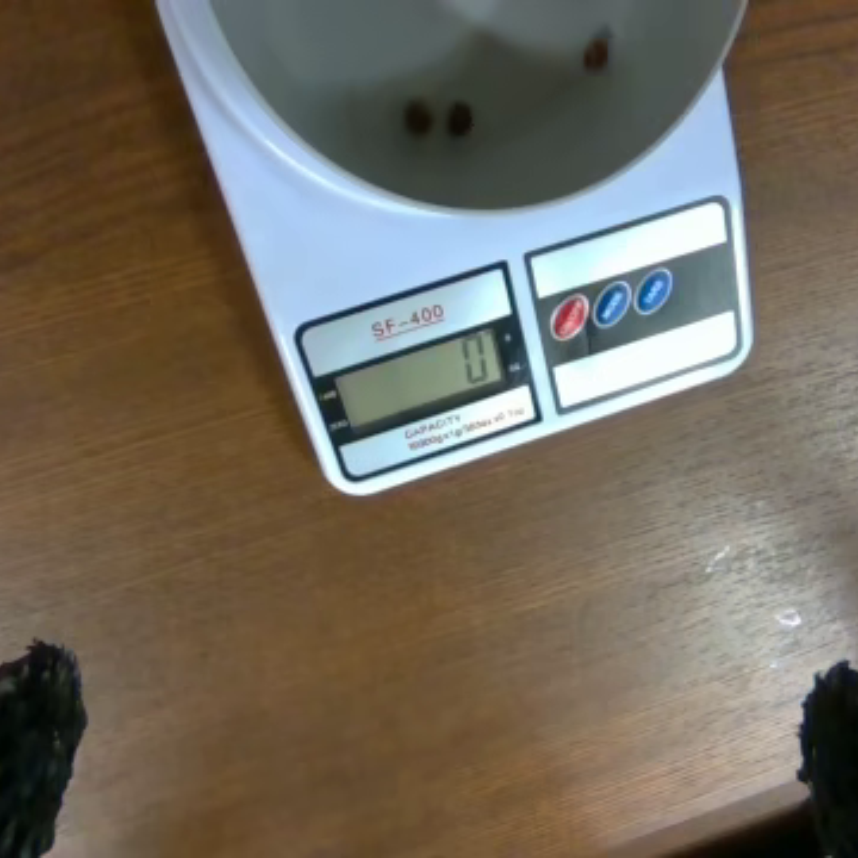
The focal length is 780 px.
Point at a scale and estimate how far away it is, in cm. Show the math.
Pixel: (499, 272)
Opposite edges: (244, 247), (742, 235)
Apparent size = sqrt((742 - 244)^2 + (247 - 235)^2) = 498 px
Real size: about 15.6 cm
Depth = focal length * real size / apparent size = 780 * 15.6 / 498 = 24.4 cm
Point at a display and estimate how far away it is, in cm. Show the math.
Pixel: (451, 368)
Opposite edges: (344, 402), (497, 355)
Apparent size = sqrt((497 - 344)^2 + (402 - 355)^2) = 160 px
Real size: about 5.1 cm
Depth = focal length * real size / apparent size = 780 * 5.1 / 160 = 24.9 cm
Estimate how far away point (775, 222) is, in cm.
27.2
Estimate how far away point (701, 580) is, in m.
0.308
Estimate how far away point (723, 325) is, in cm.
26.0
